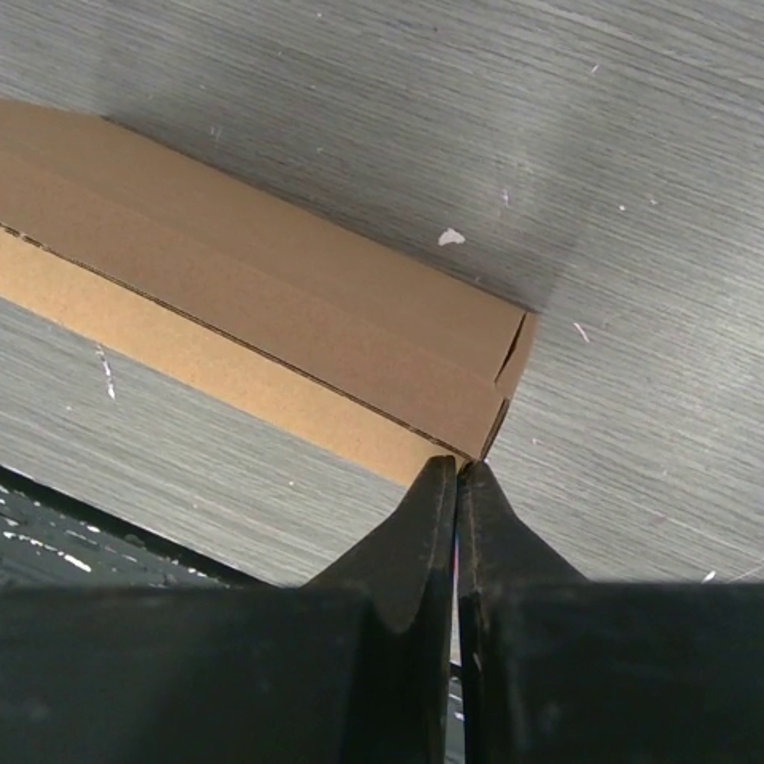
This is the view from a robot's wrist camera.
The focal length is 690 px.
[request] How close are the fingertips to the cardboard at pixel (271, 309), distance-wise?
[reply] About 6.0 centimetres from the cardboard.
